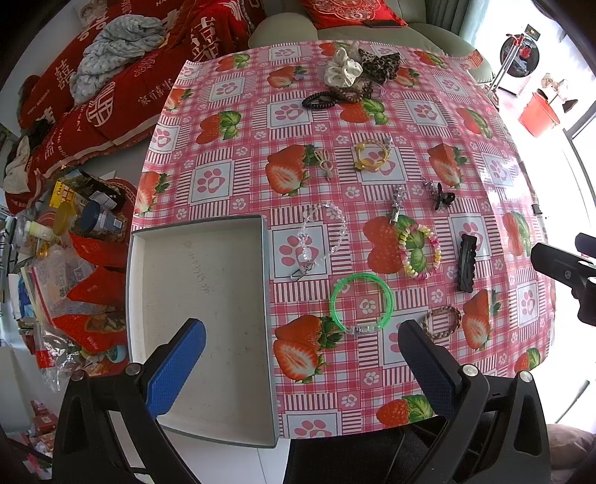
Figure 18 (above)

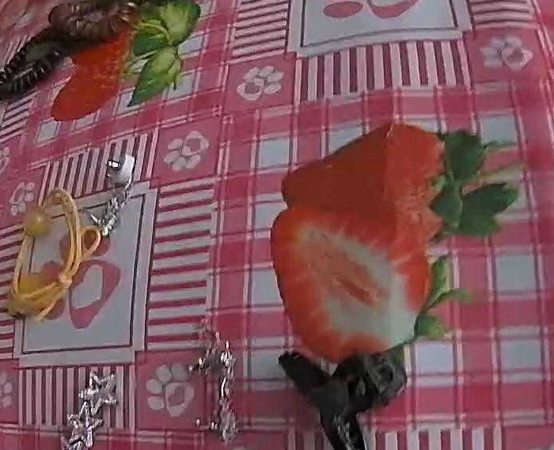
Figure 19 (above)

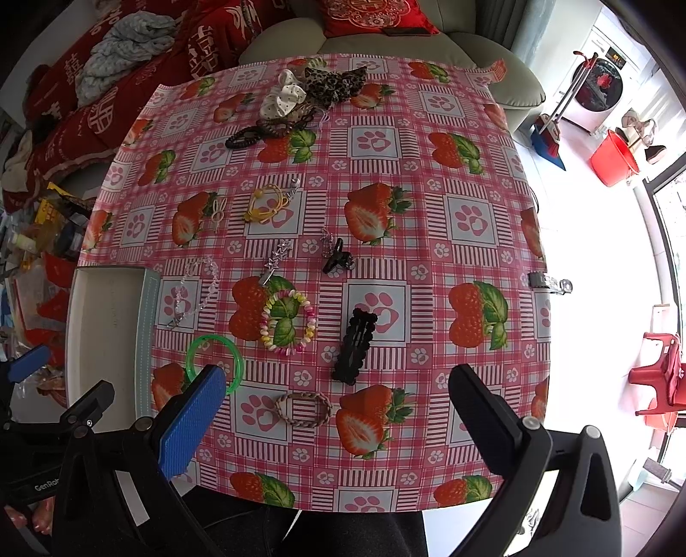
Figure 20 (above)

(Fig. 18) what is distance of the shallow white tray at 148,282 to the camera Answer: The shallow white tray at 148,282 appears at a camera distance of 0.290 m.
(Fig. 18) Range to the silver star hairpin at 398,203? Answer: The silver star hairpin at 398,203 sits 0.280 m from the camera.
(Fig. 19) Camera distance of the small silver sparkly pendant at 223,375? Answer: In camera coordinates, the small silver sparkly pendant at 223,375 has a depth of 0.157 m.
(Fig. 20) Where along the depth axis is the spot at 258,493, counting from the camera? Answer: Relative to the camera, the spot at 258,493 sits at a depth of 0.249 m.
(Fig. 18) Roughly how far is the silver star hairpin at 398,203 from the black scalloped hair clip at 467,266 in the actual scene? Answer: Measured point to point, the silver star hairpin at 398,203 and the black scalloped hair clip at 467,266 are 0.135 m apart.
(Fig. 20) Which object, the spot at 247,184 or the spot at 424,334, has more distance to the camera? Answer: Of the spot at 247,184 and the spot at 424,334, the more distant from the viewpoint is the spot at 247,184.
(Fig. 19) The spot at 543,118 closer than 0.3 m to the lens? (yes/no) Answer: Yes.
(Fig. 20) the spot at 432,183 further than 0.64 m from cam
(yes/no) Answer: No.
